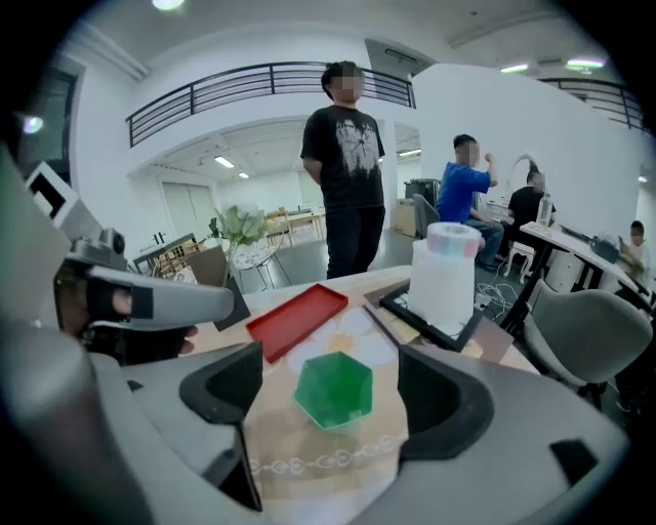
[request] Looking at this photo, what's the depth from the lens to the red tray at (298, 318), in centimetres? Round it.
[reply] ~30 centimetres.
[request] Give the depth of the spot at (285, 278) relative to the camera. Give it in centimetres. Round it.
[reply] ~186 centimetres.
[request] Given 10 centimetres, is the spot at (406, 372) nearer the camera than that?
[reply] Yes.
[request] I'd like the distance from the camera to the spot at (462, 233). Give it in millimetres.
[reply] ~156 millimetres.
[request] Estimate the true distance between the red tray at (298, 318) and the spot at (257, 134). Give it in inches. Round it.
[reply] ~140 inches.
